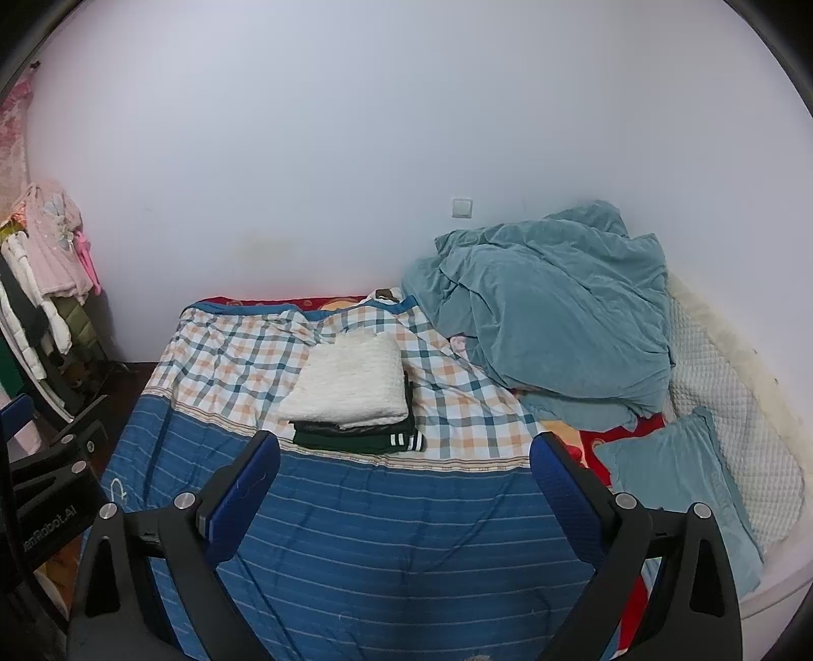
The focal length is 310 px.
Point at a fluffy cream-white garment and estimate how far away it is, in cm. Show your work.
Pixel: (351, 382)
Endpoints: (294, 385), (403, 374)
Span in pixels = sqrt((403 - 294)**2 + (385 - 374)**2) = 110 px
Real span ~ 26.8 cm
Depth = focal length * real span / span in pixels = 310 * 26.8 / 110 = 75.5 cm
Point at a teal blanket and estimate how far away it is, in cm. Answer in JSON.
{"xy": [557, 304], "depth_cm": 78.3}
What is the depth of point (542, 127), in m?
0.871
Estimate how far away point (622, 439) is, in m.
0.734
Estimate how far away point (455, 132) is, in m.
0.912
